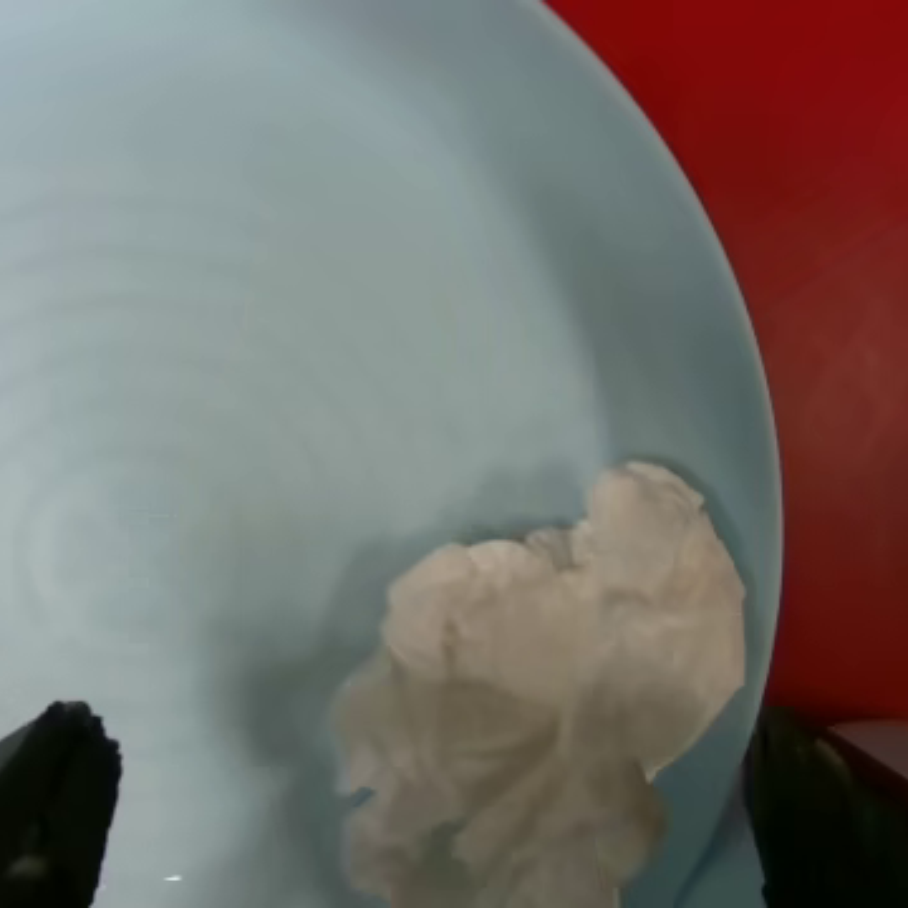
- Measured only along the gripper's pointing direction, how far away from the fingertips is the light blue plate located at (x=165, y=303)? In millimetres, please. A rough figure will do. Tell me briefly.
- 48 millimetres along the approach axis.
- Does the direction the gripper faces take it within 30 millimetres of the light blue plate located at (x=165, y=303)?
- No
